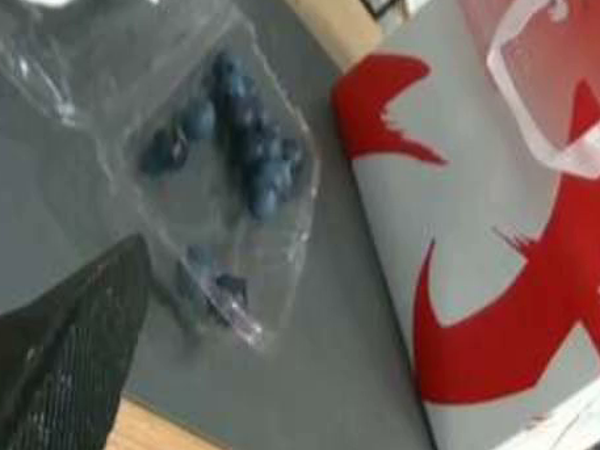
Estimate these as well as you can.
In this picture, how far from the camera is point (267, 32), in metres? 0.547 m
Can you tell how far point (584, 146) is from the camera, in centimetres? 39.3 cm
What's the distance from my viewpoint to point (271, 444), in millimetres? 325 mm
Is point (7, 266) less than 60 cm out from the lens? Yes
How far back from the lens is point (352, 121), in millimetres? 580 mm
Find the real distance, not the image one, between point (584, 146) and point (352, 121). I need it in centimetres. 23.3 cm
